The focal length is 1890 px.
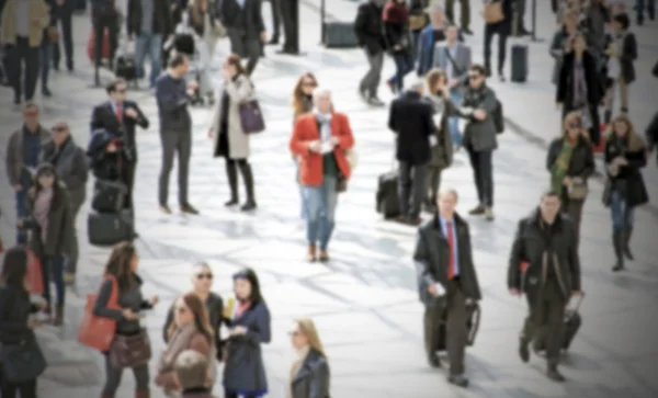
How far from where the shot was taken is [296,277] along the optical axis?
19.0 m

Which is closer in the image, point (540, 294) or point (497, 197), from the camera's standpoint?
point (540, 294)

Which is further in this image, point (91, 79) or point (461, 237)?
point (91, 79)

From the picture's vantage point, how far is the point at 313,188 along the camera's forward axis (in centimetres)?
1914

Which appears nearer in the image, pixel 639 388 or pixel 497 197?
pixel 639 388

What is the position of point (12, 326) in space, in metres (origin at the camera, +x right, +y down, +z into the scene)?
(-2.41, 0.97, 14.38)

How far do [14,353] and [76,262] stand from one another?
3.92 metres

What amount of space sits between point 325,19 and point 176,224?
1496 cm

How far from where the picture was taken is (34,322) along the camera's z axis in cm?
1441

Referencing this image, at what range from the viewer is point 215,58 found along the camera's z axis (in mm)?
32000

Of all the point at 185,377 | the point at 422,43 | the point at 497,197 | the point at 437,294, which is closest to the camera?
the point at 185,377

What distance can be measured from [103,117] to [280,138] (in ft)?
20.1

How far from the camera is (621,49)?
26094 mm

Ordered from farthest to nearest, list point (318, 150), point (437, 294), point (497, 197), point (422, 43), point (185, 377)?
point (422, 43), point (497, 197), point (318, 150), point (437, 294), point (185, 377)

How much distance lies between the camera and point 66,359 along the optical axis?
16.3 meters

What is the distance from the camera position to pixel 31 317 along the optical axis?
47.3 ft

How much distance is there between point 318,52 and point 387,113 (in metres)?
5.50

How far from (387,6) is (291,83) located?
99.8 inches

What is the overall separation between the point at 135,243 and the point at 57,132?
2.22 metres

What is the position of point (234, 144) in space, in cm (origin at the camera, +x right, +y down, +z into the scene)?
(-107, -62, 2136)

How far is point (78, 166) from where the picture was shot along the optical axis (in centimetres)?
1856

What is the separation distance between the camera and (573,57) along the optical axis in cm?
2384

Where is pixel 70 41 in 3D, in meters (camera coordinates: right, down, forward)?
(-4.13, -2.52, 30.11)
